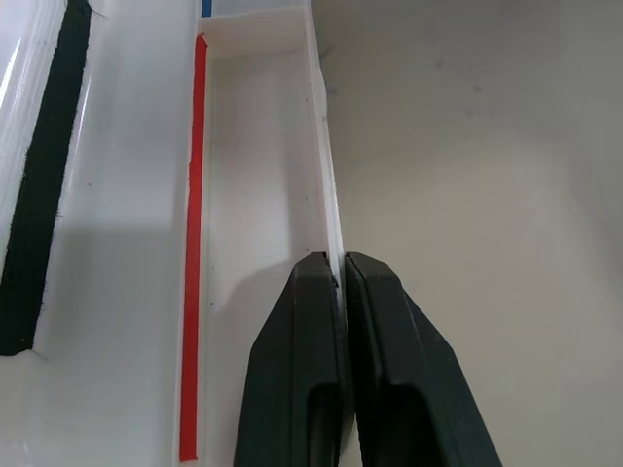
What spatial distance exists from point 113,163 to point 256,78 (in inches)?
2.12

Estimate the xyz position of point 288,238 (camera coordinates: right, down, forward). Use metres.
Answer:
(-0.006, 0.001, 0.108)

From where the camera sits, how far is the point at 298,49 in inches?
5.18

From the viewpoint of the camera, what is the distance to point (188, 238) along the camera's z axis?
0.109 metres

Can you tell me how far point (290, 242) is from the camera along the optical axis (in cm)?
10.8

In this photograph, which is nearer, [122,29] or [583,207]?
[583,207]

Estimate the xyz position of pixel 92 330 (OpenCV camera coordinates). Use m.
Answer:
(-0.055, 0.025, 0.097)

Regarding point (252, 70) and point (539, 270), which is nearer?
point (539, 270)

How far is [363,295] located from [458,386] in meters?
0.023

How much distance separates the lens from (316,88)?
0.122 meters

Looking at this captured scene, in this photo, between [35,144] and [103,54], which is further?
[103,54]

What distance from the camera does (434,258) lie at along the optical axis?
0.356ft

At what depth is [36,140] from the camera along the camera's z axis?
10.7 centimetres

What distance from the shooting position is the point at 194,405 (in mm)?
92

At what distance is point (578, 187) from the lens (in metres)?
0.115

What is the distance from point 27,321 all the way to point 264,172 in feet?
0.240

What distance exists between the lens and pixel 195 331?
0.325 ft

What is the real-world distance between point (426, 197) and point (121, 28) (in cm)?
12.0

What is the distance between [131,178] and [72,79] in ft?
0.131

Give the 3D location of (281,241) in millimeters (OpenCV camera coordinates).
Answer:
(-7, 2, 108)

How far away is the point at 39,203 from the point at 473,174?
0.413 feet
